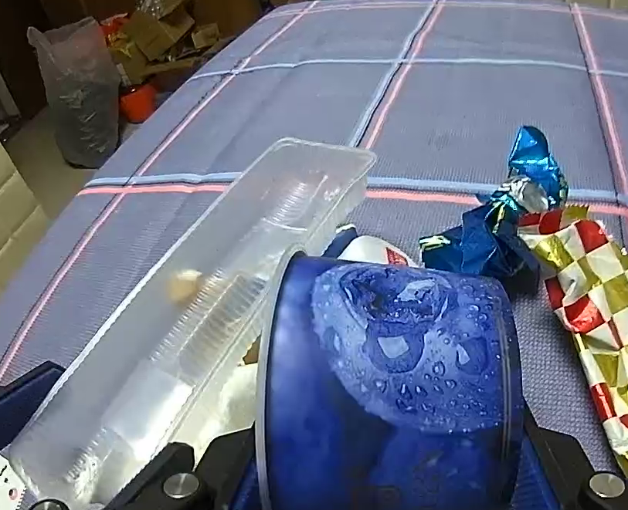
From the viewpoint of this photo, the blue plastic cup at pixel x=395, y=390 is 8.9 centimetres away.
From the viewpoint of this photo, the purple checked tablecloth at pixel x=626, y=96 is 27.3 centimetres away.
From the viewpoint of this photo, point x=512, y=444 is 8.5 centimetres away.
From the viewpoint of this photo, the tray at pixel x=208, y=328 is 16.7 centimetres away.
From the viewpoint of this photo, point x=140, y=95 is 223.2 centimetres away.
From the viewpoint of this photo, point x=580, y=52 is 33.0 centimetres away.
